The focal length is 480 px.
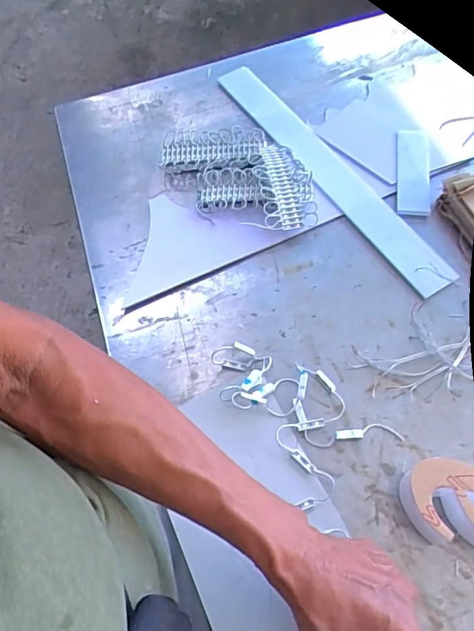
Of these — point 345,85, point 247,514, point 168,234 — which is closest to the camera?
point 247,514

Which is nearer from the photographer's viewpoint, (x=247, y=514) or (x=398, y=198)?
(x=247, y=514)

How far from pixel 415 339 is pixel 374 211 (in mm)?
175

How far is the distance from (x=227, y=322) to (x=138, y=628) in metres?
0.321

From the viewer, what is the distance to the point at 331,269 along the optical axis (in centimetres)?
56.4

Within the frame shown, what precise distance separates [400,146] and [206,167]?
0.259 meters

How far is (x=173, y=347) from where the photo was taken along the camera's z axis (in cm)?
52.7

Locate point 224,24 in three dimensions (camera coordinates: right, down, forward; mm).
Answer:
(-57, -1367, 2257)

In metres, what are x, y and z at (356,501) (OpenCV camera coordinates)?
(0.110, 0.171, 0.441)

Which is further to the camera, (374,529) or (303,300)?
(303,300)

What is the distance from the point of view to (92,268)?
0.581 metres

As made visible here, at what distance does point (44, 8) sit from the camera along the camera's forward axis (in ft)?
7.328

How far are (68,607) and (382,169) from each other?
577 mm

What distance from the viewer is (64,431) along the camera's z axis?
30.9cm

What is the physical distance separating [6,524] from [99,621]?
66 mm

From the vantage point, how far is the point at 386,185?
0.611 m

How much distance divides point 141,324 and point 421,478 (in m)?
0.325

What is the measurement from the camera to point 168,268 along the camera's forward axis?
575 millimetres

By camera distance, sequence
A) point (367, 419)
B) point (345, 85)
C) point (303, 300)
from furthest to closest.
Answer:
1. point (345, 85)
2. point (303, 300)
3. point (367, 419)

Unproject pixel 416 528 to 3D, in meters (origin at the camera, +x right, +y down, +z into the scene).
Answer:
(0.160, 0.189, 0.427)

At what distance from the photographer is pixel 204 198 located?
612mm

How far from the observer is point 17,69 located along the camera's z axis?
1915 millimetres

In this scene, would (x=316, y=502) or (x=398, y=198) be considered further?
(x=398, y=198)
